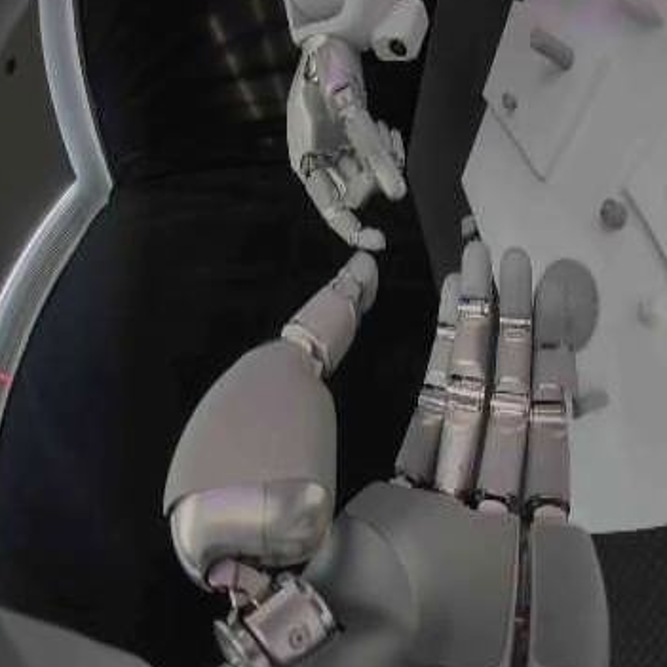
> What is the distance between the camera and point (208, 177) (metres)? Roughly is fine.
1.4 metres or so.
> Not the pixel distance, the real one: how far is point (198, 183) from point (194, 316) (metres)? Roughly is fine.
About 0.9 metres apart.
> In terms of depth, which comes first from the camera: point (582, 420) or point (198, 183)?
That's point (582, 420).
> I'm trying to tell which is farther from the camera, point (194, 316) or point (247, 122).
That's point (247, 122).
